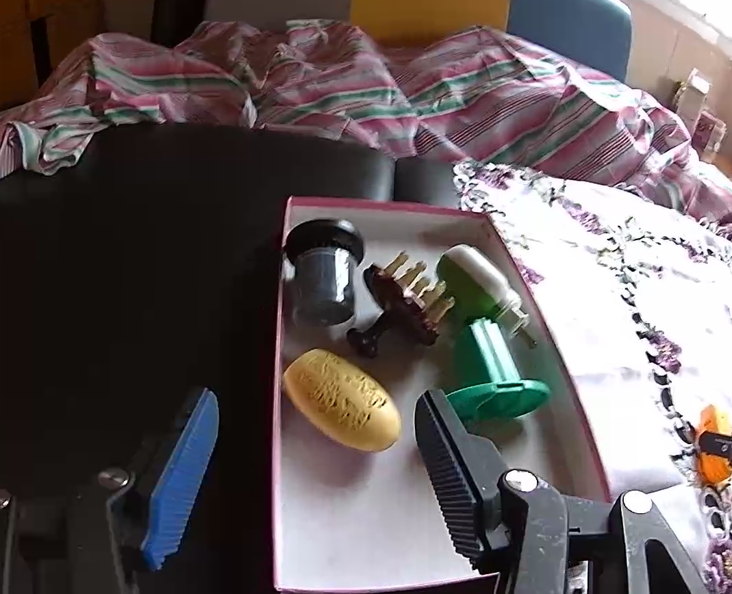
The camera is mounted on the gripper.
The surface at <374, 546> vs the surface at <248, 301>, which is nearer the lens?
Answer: The surface at <374, 546>
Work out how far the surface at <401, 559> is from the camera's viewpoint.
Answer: 19.0 cm
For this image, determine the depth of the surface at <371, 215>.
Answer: 36.7 cm
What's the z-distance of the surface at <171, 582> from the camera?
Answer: 16.4 cm
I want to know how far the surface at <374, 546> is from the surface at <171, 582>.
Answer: 10.9 cm
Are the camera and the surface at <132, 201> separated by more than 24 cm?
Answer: Yes
